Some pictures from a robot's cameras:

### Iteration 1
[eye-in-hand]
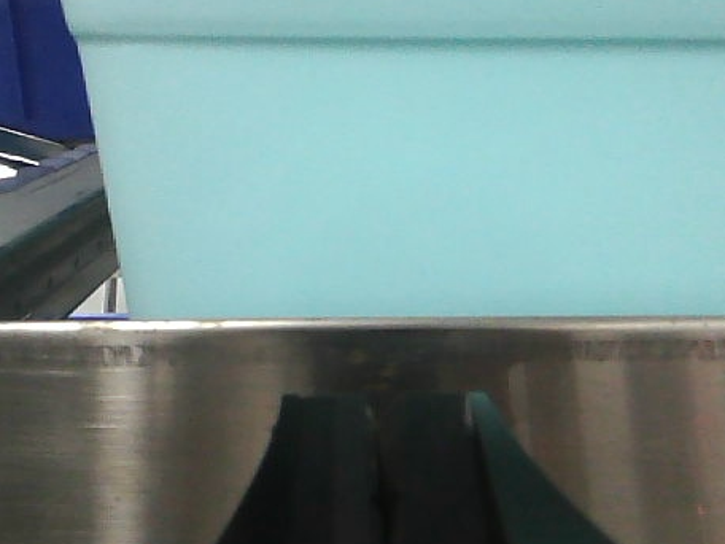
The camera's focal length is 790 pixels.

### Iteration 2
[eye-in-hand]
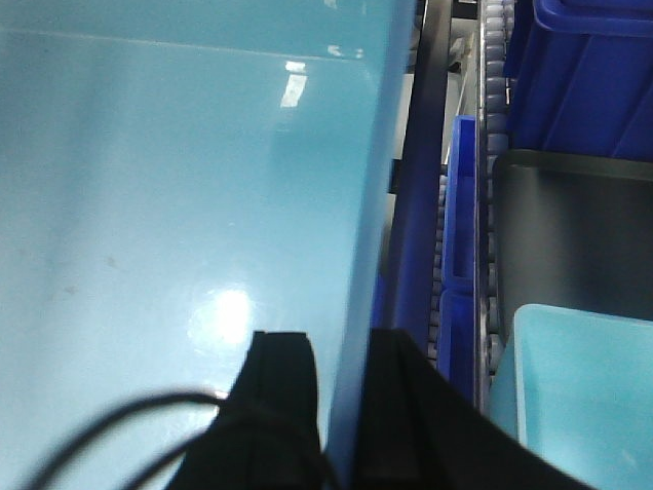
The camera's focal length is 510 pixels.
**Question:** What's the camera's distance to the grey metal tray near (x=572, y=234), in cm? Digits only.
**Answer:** 49.6

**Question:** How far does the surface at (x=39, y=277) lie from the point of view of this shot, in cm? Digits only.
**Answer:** 22.3

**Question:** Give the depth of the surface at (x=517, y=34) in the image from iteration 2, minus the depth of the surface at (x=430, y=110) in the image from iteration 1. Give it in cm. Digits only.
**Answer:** 34.0

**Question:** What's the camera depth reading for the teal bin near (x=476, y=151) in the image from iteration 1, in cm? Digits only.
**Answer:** 22.2

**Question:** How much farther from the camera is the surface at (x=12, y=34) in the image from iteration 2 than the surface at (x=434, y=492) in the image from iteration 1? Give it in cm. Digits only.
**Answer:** 13.5

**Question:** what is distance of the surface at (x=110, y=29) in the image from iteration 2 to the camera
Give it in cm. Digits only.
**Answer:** 22.2

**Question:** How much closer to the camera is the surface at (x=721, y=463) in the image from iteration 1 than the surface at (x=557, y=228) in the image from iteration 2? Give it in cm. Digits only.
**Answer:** 28.2

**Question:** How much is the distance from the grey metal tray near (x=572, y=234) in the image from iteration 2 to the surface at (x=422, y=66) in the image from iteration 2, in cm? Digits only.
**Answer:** 23.0

